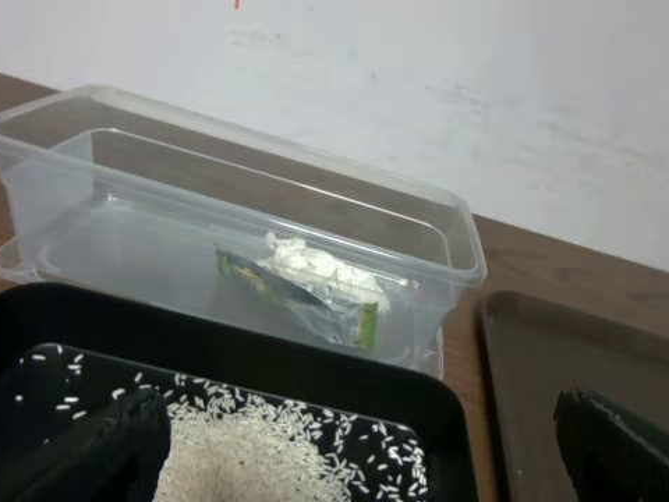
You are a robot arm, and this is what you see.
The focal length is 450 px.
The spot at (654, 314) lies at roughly 50.6 cm from the camera.
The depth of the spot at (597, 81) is 52.0 cm.
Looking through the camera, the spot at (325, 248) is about 27.6 cm away.
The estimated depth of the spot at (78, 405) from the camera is 25.4 cm.
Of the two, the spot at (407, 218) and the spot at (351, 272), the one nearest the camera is the spot at (351, 272).
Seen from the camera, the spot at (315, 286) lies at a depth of 29.5 cm.
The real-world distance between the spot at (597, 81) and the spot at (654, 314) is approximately 28.4 cm.
